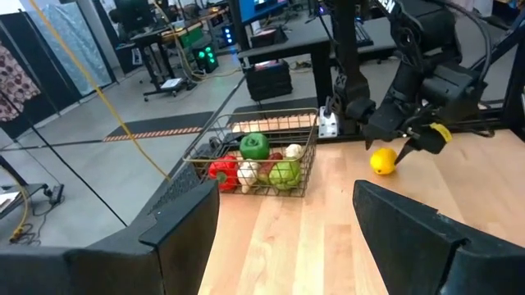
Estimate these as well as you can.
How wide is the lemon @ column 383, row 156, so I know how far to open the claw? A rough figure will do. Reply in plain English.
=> The lemon @ column 383, row 156 measures 48 millimetres across.
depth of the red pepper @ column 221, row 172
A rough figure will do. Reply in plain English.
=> The distance from the camera to the red pepper @ column 221, row 172 is 637 millimetres.
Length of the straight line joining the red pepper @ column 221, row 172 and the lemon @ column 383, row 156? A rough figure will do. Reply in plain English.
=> The red pepper @ column 221, row 172 and the lemon @ column 383, row 156 are 367 millimetres apart.
